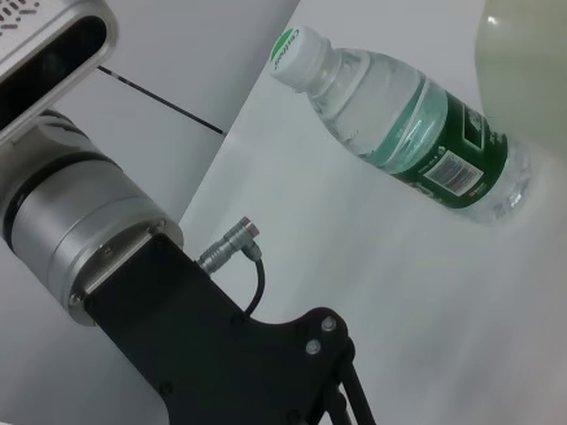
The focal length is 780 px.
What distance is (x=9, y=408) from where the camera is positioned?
0.887m

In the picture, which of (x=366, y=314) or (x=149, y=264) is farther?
(x=366, y=314)

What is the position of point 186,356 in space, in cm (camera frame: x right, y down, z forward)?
(-3.8, 5.7, 30.6)

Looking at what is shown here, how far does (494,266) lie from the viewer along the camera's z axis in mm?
481

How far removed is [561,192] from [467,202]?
53mm

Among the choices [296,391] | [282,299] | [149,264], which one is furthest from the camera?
[282,299]

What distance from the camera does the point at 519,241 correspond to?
47.3 centimetres

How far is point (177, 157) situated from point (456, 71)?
407 millimetres

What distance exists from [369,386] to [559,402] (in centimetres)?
14.9

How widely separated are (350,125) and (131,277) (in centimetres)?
16.9

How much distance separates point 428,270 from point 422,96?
5.44 inches

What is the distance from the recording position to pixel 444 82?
60.0 cm

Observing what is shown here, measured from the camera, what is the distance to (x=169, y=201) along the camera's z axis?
92.1cm

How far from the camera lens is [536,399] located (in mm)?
418

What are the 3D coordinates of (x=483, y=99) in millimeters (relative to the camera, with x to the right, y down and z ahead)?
(119, -68, 469)

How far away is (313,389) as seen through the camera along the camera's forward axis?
0.952 feet

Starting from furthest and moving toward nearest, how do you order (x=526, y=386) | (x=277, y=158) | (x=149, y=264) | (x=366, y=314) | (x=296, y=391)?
(x=277, y=158) > (x=366, y=314) > (x=526, y=386) > (x=149, y=264) > (x=296, y=391)

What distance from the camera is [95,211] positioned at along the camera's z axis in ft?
1.101

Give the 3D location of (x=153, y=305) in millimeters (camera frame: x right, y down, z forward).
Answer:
(-53, 38, 320)

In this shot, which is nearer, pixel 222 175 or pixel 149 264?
pixel 149 264

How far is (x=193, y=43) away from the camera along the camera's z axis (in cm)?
87.5

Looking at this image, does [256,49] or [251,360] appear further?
[256,49]

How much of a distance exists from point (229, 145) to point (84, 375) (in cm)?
32.0
